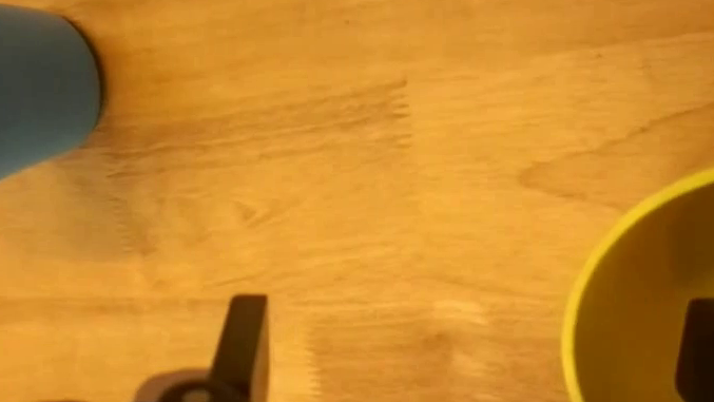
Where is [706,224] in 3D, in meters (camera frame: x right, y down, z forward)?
(0.093, 0.006, 0.211)

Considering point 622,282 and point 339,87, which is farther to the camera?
point 339,87

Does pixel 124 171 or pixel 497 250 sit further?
pixel 124 171

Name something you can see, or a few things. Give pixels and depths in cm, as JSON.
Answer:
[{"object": "wooden table", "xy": [303, 8], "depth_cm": 25.9}, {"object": "blue cup", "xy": [3, 88], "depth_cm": 25.2}]

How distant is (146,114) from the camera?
29.8 centimetres

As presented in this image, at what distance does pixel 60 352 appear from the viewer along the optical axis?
13.82 inches

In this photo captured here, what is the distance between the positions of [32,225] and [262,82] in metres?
0.14

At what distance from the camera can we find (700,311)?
154mm

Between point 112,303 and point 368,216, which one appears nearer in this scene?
point 368,216

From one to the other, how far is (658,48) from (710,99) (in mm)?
20

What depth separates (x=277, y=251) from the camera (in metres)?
0.28

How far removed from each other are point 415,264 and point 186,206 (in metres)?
0.10

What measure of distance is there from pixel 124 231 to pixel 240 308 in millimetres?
185

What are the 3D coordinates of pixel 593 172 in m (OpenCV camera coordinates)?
(0.069, -0.008, 0.231)

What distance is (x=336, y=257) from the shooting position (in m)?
0.28

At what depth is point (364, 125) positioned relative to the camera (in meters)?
0.26

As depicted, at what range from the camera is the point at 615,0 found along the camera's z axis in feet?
0.71

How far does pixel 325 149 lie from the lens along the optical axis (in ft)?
0.88
